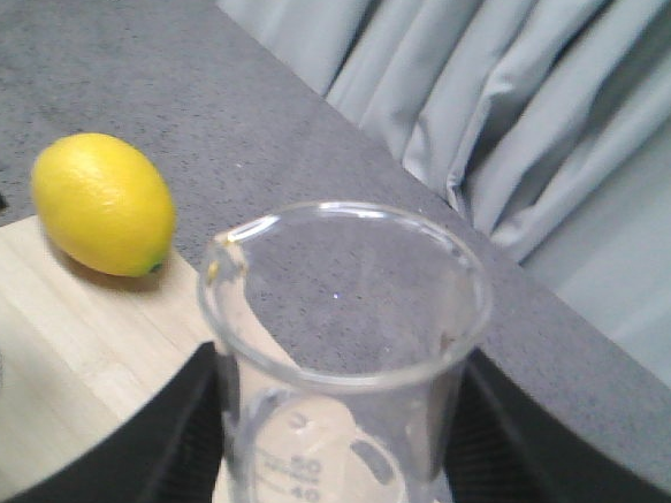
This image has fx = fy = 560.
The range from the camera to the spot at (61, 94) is 435mm.
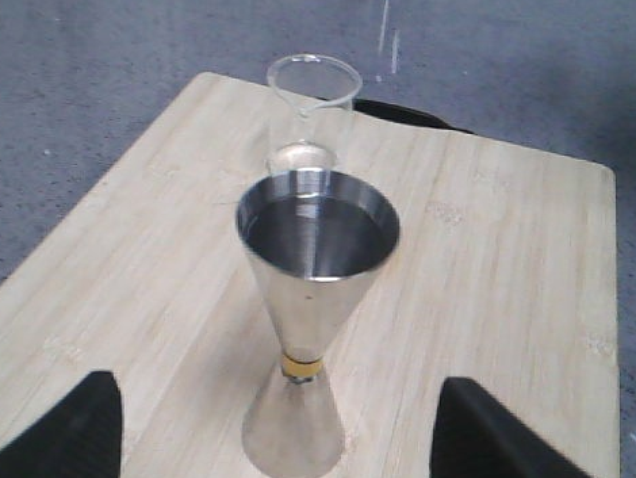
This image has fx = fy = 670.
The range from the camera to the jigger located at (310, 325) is 192mm.
